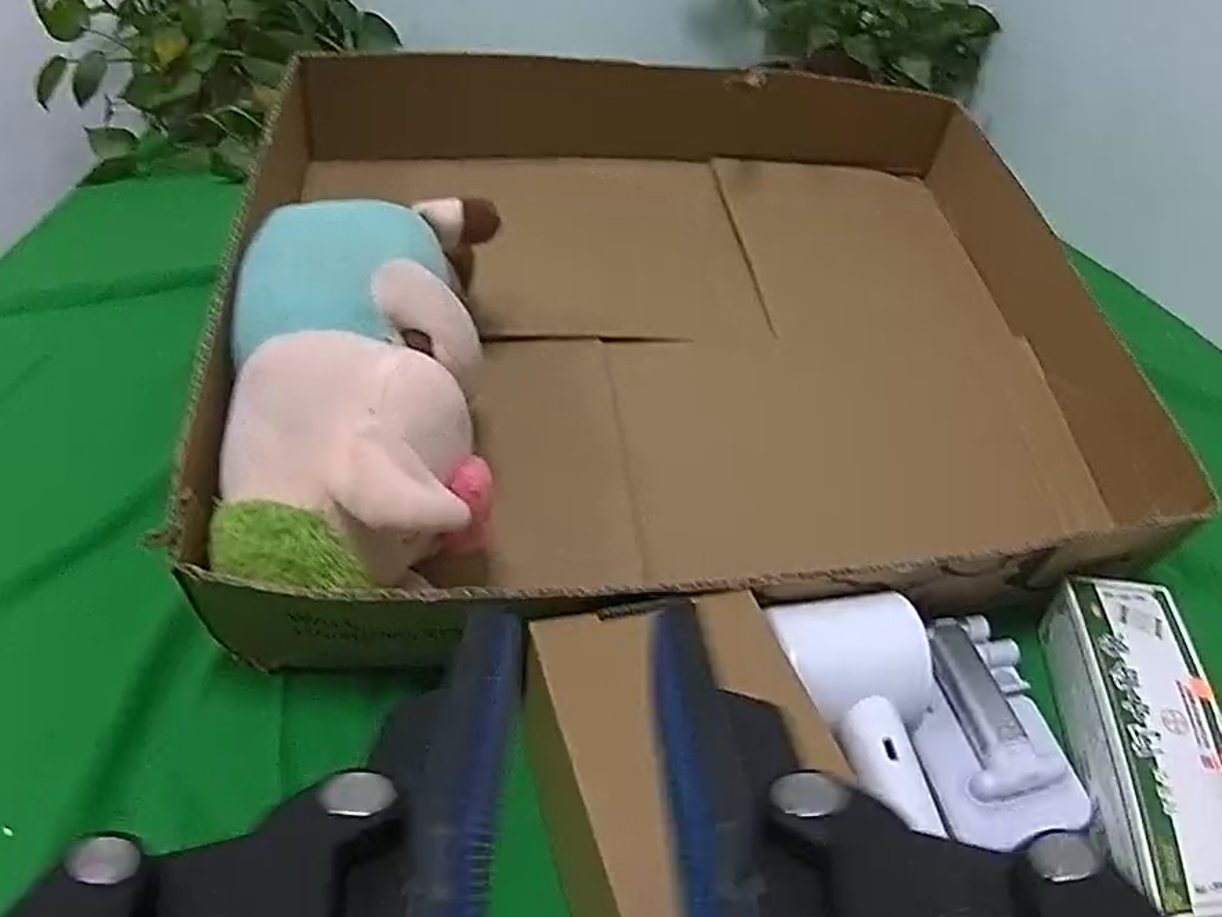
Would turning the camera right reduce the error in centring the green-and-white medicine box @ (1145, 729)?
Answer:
yes
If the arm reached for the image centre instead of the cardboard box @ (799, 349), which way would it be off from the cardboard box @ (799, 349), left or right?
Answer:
left
